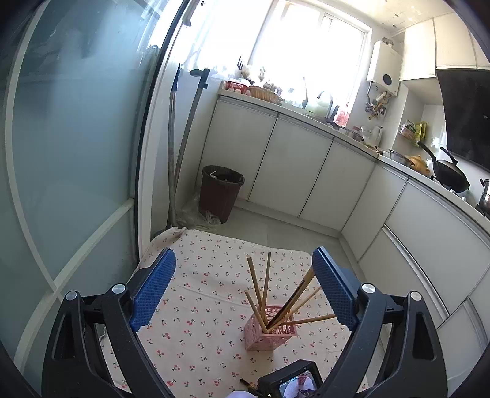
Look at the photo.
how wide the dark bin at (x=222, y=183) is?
about 21.5 cm
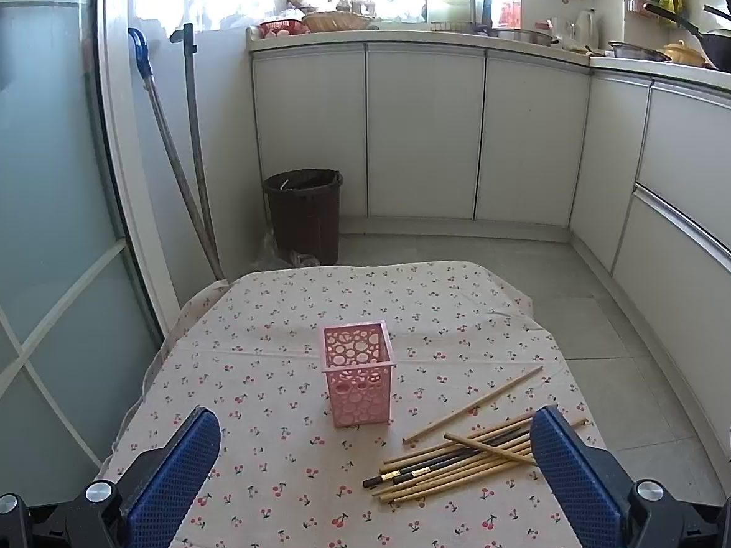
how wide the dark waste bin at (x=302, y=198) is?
about 21.9 cm
